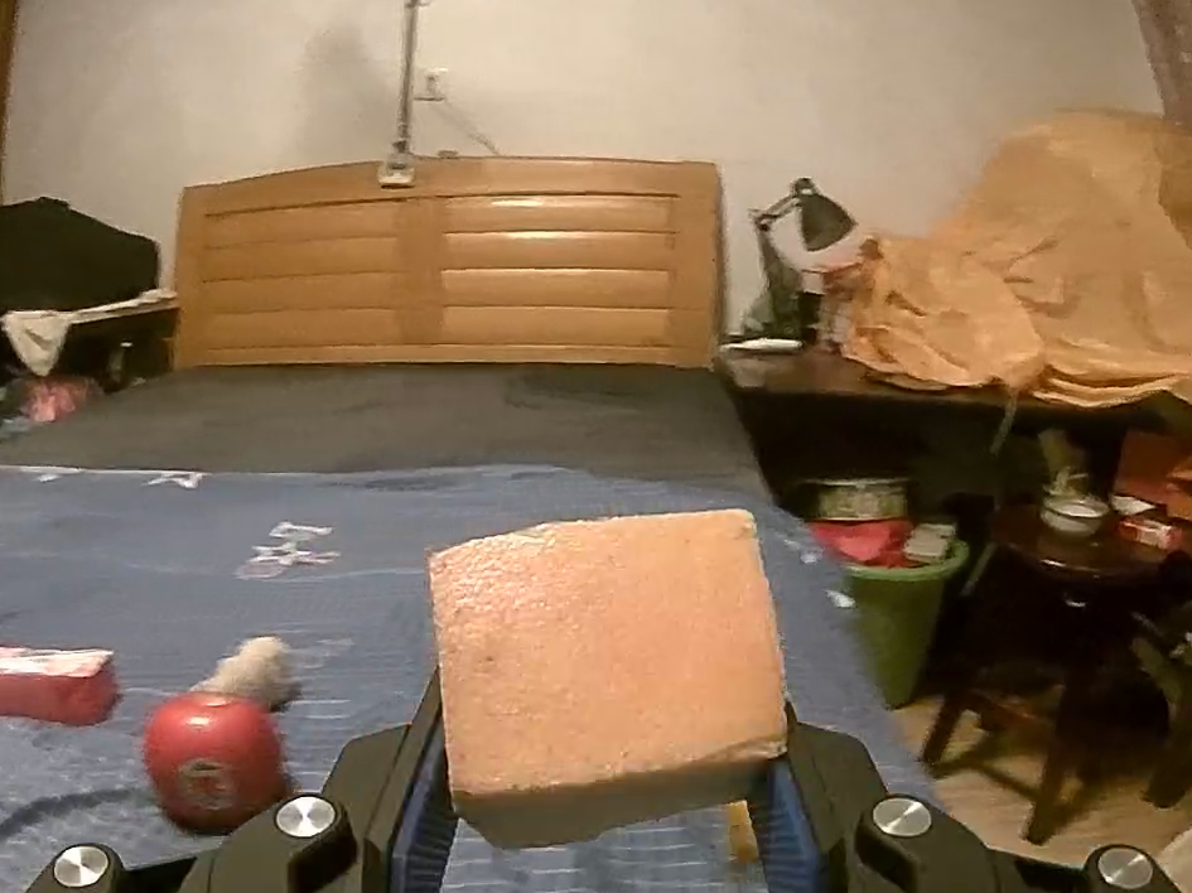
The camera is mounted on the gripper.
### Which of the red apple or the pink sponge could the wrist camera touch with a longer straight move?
the red apple

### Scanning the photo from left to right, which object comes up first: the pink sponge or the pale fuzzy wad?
the pale fuzzy wad

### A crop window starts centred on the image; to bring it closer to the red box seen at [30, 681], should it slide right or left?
left

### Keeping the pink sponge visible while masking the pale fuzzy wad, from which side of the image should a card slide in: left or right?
left

